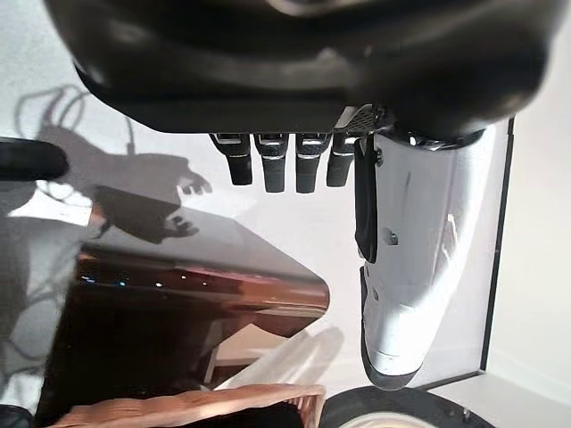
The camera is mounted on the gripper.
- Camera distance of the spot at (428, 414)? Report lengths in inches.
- About 15.5 in.
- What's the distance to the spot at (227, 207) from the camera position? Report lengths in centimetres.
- Looks like 68.9 cm.
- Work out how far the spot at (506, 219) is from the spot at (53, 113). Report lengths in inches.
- The distance is about 71.6 in.
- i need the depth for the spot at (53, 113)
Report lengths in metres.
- The camera is 0.497 m from the spot at (53, 113).
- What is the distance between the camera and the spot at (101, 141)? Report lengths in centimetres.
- 53.9 cm.
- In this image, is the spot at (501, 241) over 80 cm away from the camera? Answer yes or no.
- yes
